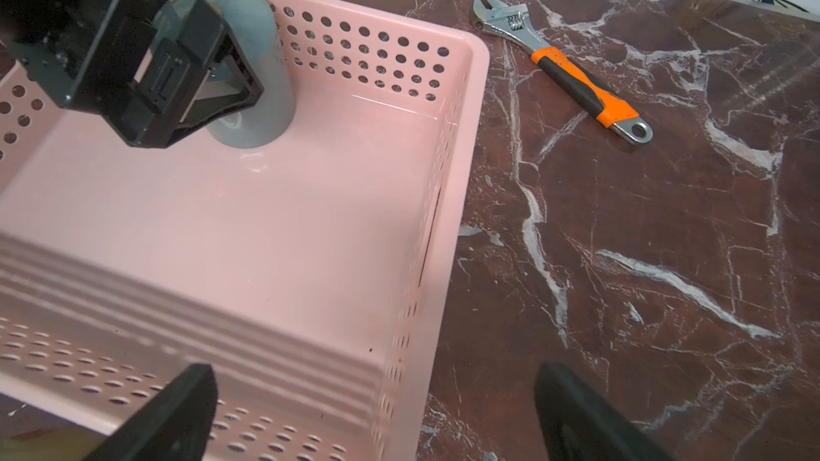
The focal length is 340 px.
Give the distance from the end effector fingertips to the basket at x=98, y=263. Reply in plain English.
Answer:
The basket at x=98, y=263 lies roughly 249 mm from the fingertips.
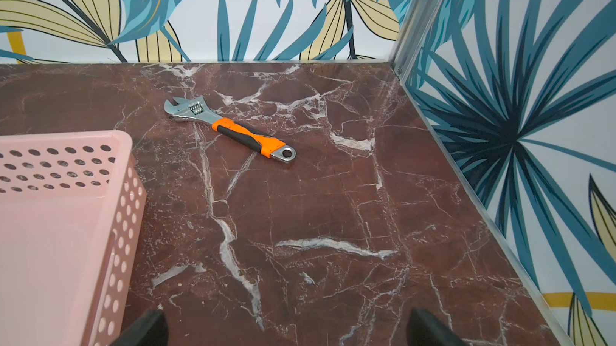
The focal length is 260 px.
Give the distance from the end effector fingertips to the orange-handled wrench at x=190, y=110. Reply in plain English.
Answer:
The orange-handled wrench at x=190, y=110 lies roughly 329 mm from the fingertips.
